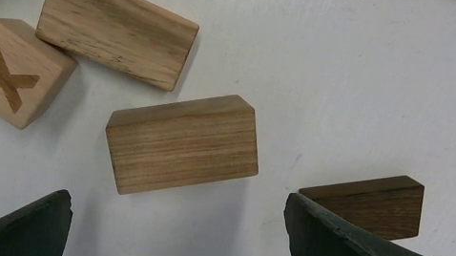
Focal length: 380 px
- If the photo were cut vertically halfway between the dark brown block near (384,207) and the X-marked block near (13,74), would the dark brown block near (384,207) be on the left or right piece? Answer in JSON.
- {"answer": "right"}
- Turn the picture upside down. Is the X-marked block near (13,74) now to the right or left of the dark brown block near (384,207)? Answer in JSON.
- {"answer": "right"}
